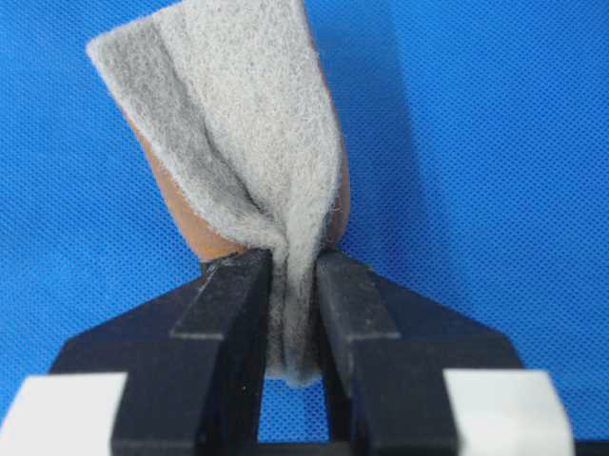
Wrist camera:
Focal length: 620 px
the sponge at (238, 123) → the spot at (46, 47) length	69 mm
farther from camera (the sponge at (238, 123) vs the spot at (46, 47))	the spot at (46, 47)
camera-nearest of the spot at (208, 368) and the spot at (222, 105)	the spot at (208, 368)
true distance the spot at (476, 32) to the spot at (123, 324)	151 mm
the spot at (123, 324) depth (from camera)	88 mm
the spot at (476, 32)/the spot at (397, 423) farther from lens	the spot at (476, 32)
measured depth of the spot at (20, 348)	167 mm
